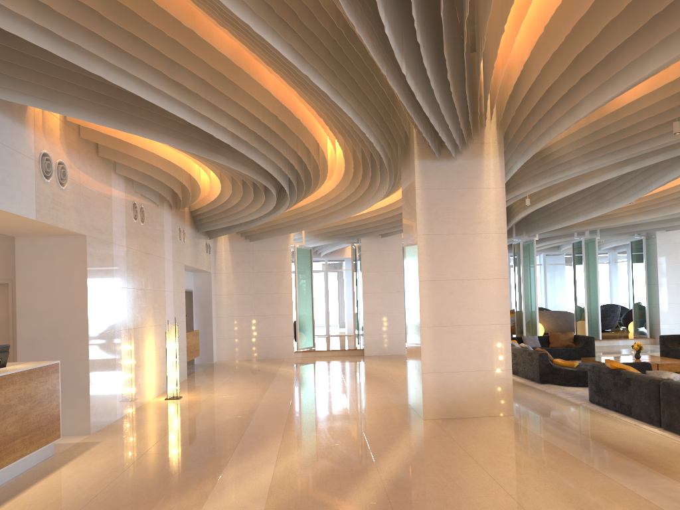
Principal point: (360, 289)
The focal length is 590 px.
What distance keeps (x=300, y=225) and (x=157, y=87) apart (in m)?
9.82

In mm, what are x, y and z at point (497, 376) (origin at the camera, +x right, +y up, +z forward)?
(1865, -1199, 8036)

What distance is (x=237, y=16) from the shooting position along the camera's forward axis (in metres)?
4.06

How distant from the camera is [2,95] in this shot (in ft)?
17.0

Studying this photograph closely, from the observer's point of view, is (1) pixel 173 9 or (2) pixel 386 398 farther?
(2) pixel 386 398

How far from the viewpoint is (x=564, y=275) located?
85.2ft

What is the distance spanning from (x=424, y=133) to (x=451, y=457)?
11.8 feet

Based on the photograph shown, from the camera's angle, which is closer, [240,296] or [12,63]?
[12,63]

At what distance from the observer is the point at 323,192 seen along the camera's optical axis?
12628mm

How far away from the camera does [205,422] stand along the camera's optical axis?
27.1 feet

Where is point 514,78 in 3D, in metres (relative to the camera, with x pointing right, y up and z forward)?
(1.66, 2.26, 6.32)

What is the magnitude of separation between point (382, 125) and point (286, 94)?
3.87 feet

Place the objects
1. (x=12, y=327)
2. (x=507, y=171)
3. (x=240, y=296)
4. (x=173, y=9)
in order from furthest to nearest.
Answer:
(x=240, y=296)
(x=507, y=171)
(x=12, y=327)
(x=173, y=9)

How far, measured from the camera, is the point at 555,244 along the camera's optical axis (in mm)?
22222

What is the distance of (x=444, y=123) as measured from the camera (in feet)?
23.3

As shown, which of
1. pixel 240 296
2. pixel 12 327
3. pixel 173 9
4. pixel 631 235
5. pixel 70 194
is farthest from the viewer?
pixel 631 235

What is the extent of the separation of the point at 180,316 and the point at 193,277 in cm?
413

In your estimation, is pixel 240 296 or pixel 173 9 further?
pixel 240 296

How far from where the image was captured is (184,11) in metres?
4.79

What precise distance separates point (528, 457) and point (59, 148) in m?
6.31

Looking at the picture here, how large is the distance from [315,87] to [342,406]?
5.29 metres

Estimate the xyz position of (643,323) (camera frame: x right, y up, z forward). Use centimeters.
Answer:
(904, -111, 1882)

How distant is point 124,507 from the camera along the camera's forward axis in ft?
15.8
